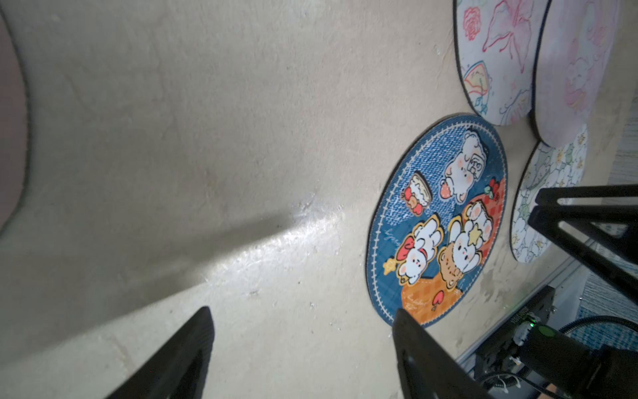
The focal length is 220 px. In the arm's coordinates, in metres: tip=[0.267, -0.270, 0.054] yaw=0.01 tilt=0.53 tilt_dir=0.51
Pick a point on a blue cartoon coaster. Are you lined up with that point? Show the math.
Blue cartoon coaster: at (435, 226)
Spot straight below the gripper: (281, 274)
Error right in the image ~ 0.134 m
Error up in the image ~ 0.005 m
Image right, in the arm's axes = (cos(yaw), sin(yaw)) = (cos(0.01), sin(0.01)) = (1.000, 0.010)
Image up, in the arm's axes = (-sin(yaw), cos(yaw)) = (-0.010, 1.000)
Move = error right * image right + error up * image up = 0.134 * (1.000, 0.010) + 0.005 * (-0.010, 1.000) = (0.134, 0.006) m
New position = tip + move = (0.267, -0.270) + (0.134, 0.006) = (0.401, -0.264) m
Distance to move = sqrt(0.134**2 + 0.006**2) = 0.134 m
Lined up (within 0.02 m)? 0.134 >= 0.02, so no
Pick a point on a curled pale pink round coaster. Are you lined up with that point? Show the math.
Curled pale pink round coaster: at (575, 24)
Spot straight below the gripper: (281, 274)
Error right in the image ~ 0.293 m
Error up in the image ~ 0.168 m
Image right, in the arm's axes = (cos(yaw), sin(yaw)) = (cos(0.01), sin(0.01)) = (1.000, 0.010)
Image up, in the arm's axes = (-sin(yaw), cos(yaw)) = (-0.010, 1.000)
Move = error right * image right + error up * image up = 0.293 * (1.000, 0.010) + 0.168 * (-0.010, 1.000) = (0.291, 0.171) m
New position = tip + move = (0.267, -0.270) + (0.291, 0.171) = (0.558, -0.099) m
Distance to move = sqrt(0.291**2 + 0.171**2) = 0.338 m
Lined up (within 0.02 m)? 0.338 >= 0.02, so no
